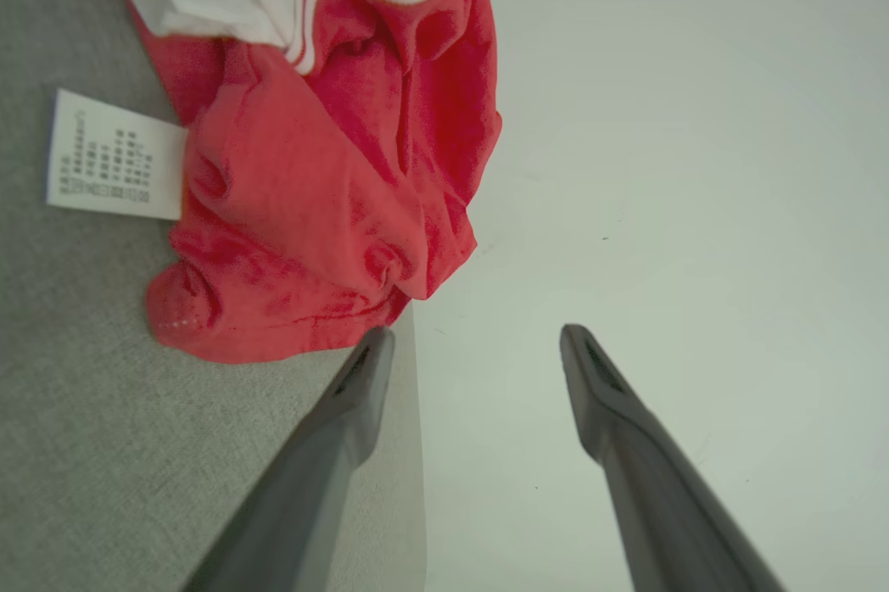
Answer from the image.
<question>Before I do anything, I need to know how wide the printed white care label at x=114, y=156 is.</question>
<answer>1.3 inches</answer>
<question>Need depth of the printed white care label at x=114, y=156 from the camera.</question>
<answer>3.7 inches</answer>
